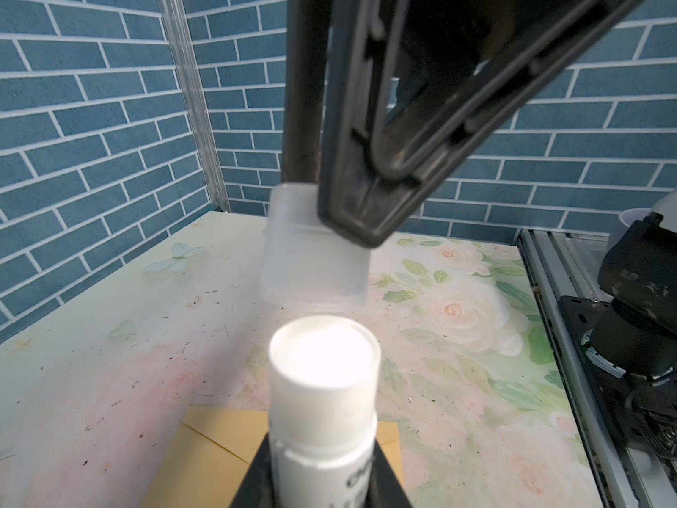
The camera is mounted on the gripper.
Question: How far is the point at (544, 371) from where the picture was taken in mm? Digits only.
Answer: 335

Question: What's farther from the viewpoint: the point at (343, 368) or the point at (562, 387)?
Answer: point at (562, 387)

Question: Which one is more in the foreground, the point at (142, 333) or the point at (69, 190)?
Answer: point at (142, 333)

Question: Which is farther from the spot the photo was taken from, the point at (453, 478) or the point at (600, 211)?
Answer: point at (600, 211)

